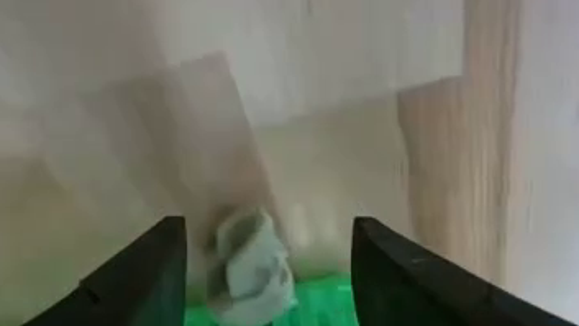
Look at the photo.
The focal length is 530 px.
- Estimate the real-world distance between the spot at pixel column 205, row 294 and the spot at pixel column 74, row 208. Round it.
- 2in
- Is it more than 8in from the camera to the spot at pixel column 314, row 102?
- No
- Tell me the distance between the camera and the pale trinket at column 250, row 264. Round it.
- 5in
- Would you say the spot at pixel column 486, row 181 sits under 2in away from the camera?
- No
